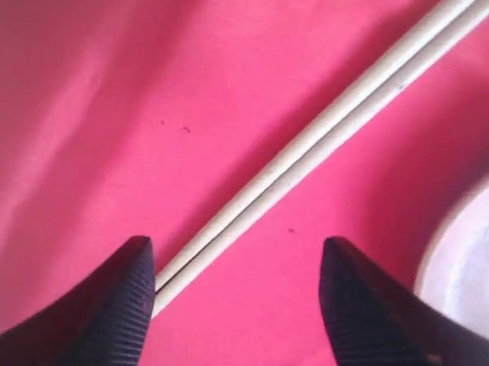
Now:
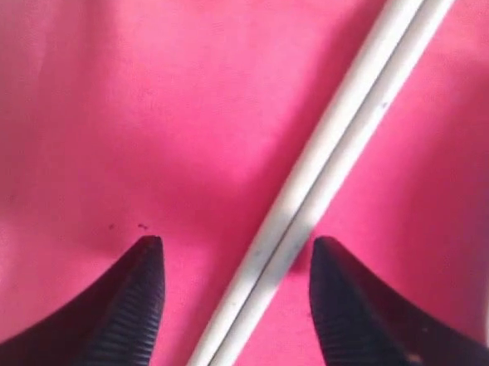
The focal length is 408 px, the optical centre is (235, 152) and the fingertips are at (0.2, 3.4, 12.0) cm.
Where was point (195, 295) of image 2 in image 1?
[212, 189]
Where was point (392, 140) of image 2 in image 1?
[397, 115]
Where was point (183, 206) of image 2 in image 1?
[225, 122]
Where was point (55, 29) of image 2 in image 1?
out of view
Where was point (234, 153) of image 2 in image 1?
[275, 92]
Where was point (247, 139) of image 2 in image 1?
[288, 85]
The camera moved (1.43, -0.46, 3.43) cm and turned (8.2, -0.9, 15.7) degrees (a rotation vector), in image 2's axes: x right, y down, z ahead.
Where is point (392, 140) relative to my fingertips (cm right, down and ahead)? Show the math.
In image 1: (397, 115)
Lens distortion: small, but the shift is too small to rely on once the turn is undone
Depth by eye ≈ 11.3 cm
Right of the camera = (x − centre x) × depth ÷ focal length = (392 − 235) × 11.3 ÷ 408 = 4.3 cm
Down from the camera = (y − centre y) × depth ÷ focal length = (140 − 152) × 11.3 ÷ 408 = -0.3 cm
Offset = (right, down, depth) − fingertips = (4.3, -0.3, 11.3) − (0.2, 3.4, 12.0) = (4.1, -3.7, -0.7) cm
Would closing now pinch that exact spot? no
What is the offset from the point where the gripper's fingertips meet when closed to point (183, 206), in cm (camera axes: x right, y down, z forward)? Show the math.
In image 1: (225, 122)
Lens distortion: small
With the camera's turn undone = (225, 122) rotated by (-8.2, 0.9, -15.7) degrees = (232, 183)
Shift in x = 232 − 183 = 49 px
Pixels from centre = 232 − 235 = -3 px
Depth = (focal length × move right − pixels from centre × move ahead) ÷ shift = (408 × 1.43 − (-3) × 3.43) ÷ 49 = (583.44 − (-10.29)) ÷ 49 = 593.73 ÷ 49 = 12.1 cm
Right of the camera = (x − centre x) × depth ÷ focal length = (183 − 235) × 12.1 ÷ 408 = -1.5 cm
Down from the camera = (y − centre y) × depth ÷ focal length = (206 − 152) × 12.1 ÷ 408 = 1.6 cm
Offset = (right, down, depth) − fingertips = (-1.5, 1.6, 12.1) − (0.2, 3.4, 12.0) = (-1.7, -1.8, 0.1) cm
Would closing now pinch that exact spot? maybe
